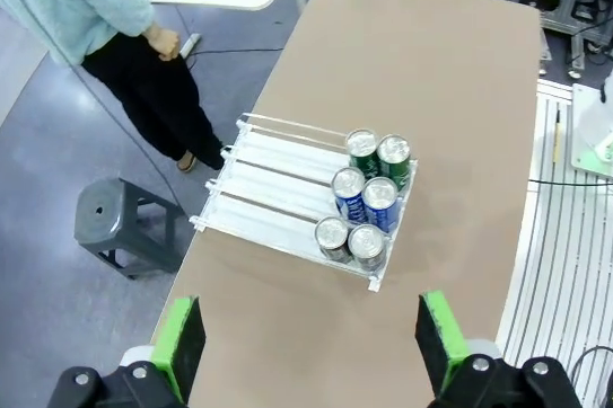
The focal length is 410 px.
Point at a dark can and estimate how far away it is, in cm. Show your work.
Location: (381, 189)
Edges: (364, 206), (397, 204)
Span in pixels = √((397 - 364)² + (206 - 204)²) = 33 px
Real span ≈ 4.8 cm
Depth = focal length · real span / span in pixels = 410 · 4.8 / 33 = 59.6 cm
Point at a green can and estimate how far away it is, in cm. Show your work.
Location: (393, 149)
Edges: (379, 162), (409, 162)
Span in pixels = 409 - 379 = 30 px
Real span ≈ 4.6 cm
Depth = focal length · real span / span in pixels = 410 · 4.6 / 30 = 62.9 cm
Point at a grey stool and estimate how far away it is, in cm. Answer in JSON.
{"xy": [107, 209], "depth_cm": 143.4}
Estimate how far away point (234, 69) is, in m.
2.195
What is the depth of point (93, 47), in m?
0.995
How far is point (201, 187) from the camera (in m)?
1.890
